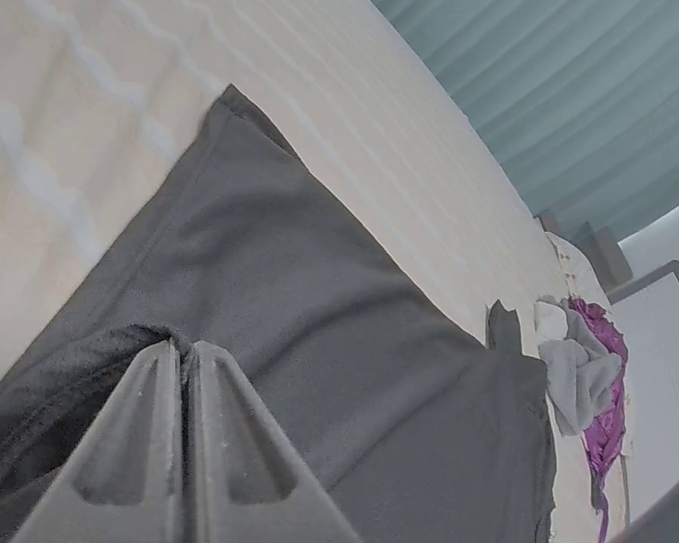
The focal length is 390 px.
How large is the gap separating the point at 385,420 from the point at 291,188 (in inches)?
6.27

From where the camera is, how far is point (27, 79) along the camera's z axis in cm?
12.4

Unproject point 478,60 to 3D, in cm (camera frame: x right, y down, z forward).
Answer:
(60.9, -78.3, 147.2)

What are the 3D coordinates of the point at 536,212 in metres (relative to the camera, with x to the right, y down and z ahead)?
(0.957, -0.230, 1.913)

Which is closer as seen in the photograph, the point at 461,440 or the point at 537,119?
the point at 461,440

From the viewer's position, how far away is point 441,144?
2.409 feet

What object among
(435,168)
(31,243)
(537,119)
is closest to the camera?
(31,243)

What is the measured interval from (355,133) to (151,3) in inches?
9.76

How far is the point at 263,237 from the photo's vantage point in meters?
0.220

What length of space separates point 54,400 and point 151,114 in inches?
6.17

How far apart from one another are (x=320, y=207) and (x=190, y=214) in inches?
4.38

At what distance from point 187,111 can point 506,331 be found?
0.459 meters

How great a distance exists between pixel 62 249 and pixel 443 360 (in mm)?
310

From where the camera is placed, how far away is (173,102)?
8.03 inches

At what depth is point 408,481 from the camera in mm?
264

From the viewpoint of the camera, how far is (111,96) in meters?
0.165

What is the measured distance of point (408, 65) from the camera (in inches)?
35.54

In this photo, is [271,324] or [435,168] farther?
[435,168]

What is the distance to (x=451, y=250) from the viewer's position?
50.2 cm

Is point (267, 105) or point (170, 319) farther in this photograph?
point (267, 105)

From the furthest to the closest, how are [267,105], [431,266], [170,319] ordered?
[431,266], [267,105], [170,319]

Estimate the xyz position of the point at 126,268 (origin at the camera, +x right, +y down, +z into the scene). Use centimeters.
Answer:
(-8.5, 0.2, 14.7)

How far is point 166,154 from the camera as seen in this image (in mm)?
187
